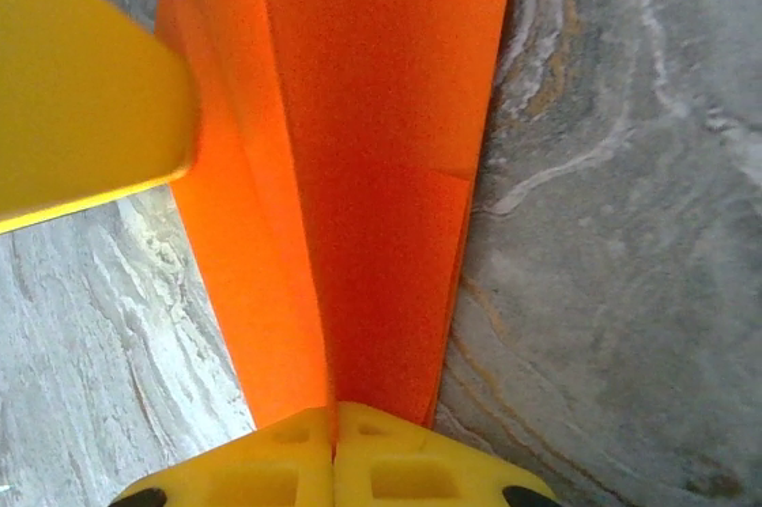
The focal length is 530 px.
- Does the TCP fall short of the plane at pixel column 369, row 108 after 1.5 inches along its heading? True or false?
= false
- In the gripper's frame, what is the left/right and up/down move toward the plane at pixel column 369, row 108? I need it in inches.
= 0.2 right / 2.1 up
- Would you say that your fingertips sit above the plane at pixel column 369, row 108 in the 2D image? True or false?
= false
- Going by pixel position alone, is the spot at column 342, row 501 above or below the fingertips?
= below
